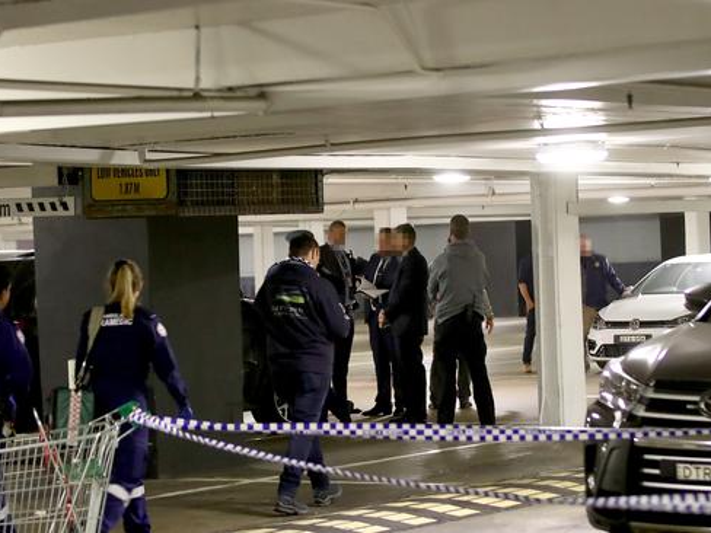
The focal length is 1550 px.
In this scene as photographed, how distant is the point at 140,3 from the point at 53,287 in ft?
21.5

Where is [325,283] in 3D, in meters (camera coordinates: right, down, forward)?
(-0.20, 0.11, 10.24)

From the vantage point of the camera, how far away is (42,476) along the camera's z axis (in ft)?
23.0

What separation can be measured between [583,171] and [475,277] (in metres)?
1.35

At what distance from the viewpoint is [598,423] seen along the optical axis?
26.3 ft

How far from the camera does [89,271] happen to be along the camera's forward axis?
472 inches

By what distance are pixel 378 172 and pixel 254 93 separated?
5767 mm

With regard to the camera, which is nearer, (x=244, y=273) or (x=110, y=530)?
(x=110, y=530)

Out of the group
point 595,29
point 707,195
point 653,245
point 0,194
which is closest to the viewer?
point 595,29

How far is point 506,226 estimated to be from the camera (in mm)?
38233

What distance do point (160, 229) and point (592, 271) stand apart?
8.72m

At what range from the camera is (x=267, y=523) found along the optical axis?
963cm

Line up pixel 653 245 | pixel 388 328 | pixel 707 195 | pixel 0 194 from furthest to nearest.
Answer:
pixel 653 245
pixel 707 195
pixel 388 328
pixel 0 194

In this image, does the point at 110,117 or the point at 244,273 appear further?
the point at 244,273

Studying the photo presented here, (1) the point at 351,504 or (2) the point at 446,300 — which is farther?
(2) the point at 446,300

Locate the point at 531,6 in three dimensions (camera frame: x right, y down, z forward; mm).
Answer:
(854, -1265, 7537)

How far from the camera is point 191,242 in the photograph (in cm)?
1201

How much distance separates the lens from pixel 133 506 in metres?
8.32

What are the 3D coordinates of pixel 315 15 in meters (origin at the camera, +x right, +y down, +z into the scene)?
(-0.20, -1.27, 7.80)

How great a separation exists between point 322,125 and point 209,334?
8.98 feet

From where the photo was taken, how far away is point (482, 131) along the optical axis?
1129 centimetres

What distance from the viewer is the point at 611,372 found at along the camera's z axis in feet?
27.2

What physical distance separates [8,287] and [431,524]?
288 cm
